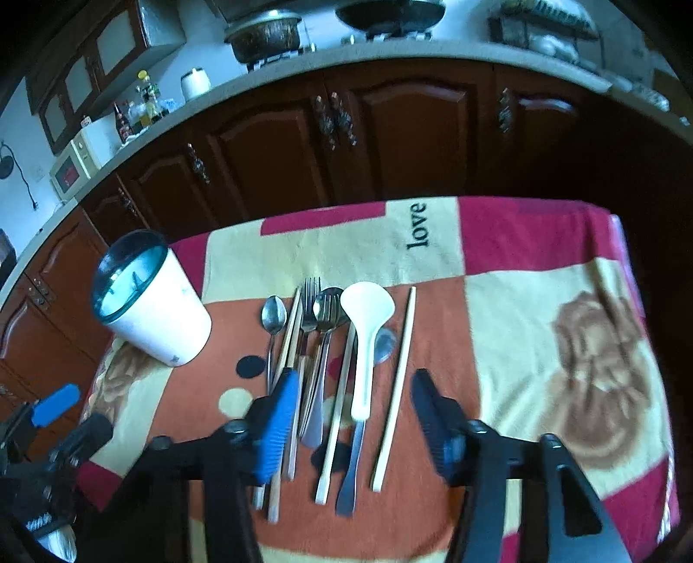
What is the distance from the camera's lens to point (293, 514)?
16.2 centimetres

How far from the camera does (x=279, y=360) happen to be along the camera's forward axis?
252 millimetres

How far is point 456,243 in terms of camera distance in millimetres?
272

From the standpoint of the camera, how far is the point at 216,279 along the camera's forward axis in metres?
0.34

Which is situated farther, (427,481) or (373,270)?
(373,270)

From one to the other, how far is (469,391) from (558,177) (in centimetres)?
74.6

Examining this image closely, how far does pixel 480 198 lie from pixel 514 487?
300mm

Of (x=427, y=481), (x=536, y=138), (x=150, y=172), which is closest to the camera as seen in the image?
(x=427, y=481)

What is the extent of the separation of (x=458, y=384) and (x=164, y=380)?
1.085 feet

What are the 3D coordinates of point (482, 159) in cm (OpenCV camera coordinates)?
(34.8, -38.8, 55.4)

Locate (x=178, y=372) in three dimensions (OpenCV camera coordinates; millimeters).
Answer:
(-208, 79, 272)

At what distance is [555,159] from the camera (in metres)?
0.48

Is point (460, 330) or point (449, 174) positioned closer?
point (460, 330)

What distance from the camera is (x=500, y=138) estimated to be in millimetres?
496

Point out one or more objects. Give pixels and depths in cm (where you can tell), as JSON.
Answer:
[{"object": "microwave", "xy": [76, 162]}, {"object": "spoon", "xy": [273, 322], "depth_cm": 28.2}, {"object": "fork", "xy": [309, 312], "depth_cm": 28.5}, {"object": "white ladle", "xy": [366, 342], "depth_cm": 23.4}, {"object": "patchwork blanket", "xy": [541, 312], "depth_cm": 22.5}]

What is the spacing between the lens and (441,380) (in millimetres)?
212

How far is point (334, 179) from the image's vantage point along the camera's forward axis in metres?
0.67

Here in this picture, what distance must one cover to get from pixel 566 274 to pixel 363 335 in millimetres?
251
